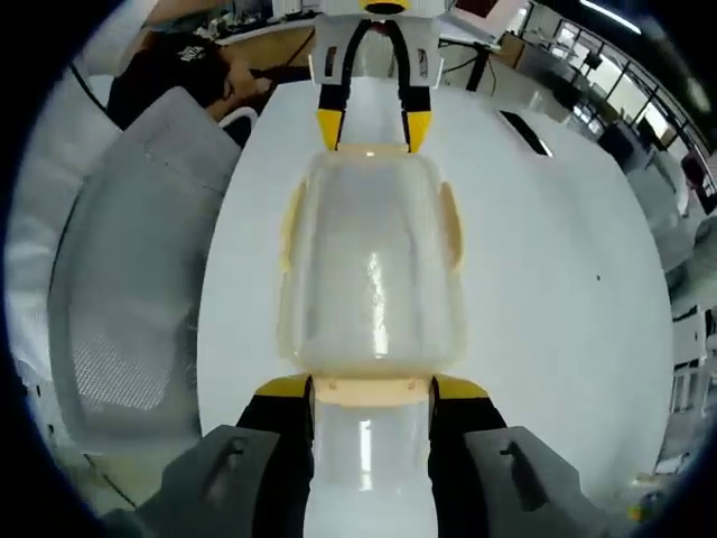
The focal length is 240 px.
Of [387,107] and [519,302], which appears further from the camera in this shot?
[387,107]

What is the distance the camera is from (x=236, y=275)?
0.781 ft

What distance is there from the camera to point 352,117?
34.0cm

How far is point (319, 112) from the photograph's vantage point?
0.497 ft

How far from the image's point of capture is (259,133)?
32.4cm

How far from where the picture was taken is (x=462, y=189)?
291 millimetres

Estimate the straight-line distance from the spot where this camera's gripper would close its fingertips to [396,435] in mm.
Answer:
120

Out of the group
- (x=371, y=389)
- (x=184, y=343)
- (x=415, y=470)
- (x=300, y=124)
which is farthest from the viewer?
(x=300, y=124)

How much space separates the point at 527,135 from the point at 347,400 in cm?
56.4

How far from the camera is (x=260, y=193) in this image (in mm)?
277

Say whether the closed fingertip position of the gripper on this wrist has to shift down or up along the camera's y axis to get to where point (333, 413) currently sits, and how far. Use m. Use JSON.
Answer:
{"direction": "down", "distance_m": 0.077}

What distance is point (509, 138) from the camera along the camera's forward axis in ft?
1.167

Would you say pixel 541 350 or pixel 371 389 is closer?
pixel 371 389

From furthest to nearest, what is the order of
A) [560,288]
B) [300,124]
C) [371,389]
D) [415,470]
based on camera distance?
1. [300,124]
2. [560,288]
3. [415,470]
4. [371,389]

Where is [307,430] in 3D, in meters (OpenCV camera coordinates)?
(-0.022, 0.058, 0.070)

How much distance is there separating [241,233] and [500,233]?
32.5 centimetres

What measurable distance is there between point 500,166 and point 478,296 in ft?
0.775

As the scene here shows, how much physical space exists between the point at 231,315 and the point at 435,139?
1.243 ft

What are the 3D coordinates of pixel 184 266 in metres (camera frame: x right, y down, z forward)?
(-0.233, -0.008, 0.236)

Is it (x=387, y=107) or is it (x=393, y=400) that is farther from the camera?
(x=387, y=107)

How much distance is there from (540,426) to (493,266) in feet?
0.715

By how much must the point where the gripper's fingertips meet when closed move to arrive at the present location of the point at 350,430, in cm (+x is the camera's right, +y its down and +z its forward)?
(-2.8, 9.5, 6.2)

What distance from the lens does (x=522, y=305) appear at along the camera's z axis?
23.9 cm

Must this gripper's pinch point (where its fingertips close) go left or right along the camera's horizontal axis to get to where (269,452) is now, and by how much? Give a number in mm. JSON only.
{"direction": "left", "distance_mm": 39}

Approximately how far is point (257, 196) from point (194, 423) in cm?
29.7

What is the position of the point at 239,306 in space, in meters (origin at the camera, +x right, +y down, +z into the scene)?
(-0.137, 0.036, 0.226)

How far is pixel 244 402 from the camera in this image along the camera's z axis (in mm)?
192
